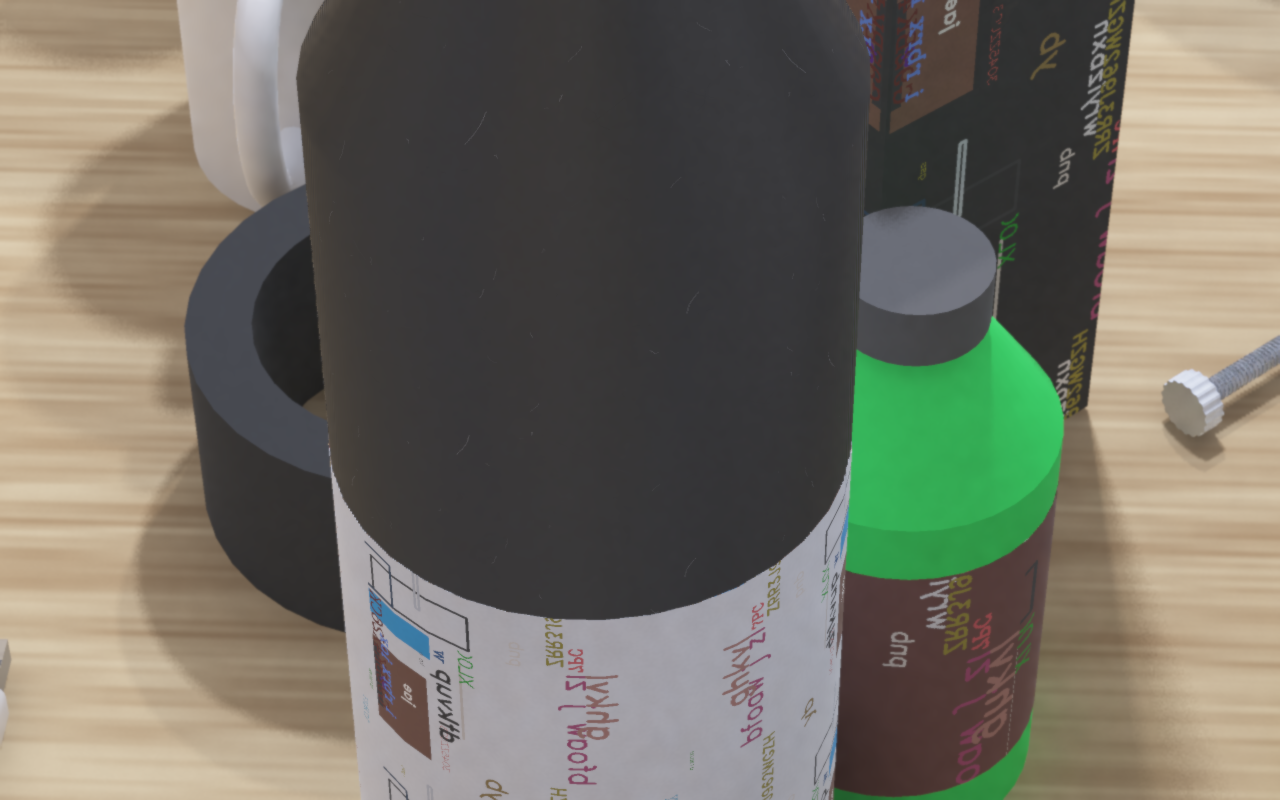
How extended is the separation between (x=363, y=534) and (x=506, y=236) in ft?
0.284

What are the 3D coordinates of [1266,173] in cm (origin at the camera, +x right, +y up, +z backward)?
(15.4, 5.6, -88.9)

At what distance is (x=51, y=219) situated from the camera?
2.881 ft

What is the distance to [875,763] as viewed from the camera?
72.2 centimetres

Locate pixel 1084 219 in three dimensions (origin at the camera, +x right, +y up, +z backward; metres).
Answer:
(0.096, 0.039, -0.783)

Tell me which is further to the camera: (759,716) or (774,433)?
(759,716)

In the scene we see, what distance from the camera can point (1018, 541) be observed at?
0.689 metres

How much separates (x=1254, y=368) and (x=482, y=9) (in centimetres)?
35.6

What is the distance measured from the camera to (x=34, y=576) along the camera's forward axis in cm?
79.4

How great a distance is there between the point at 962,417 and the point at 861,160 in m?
0.131

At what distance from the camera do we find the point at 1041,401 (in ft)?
2.260

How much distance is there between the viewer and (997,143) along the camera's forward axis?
0.744 metres

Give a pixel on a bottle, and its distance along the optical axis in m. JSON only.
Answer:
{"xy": [942, 522], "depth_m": 0.675}

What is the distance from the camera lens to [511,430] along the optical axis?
0.548m

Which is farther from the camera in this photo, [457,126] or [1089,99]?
[1089,99]

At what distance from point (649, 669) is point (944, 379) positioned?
112 mm

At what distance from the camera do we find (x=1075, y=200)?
2.546 feet
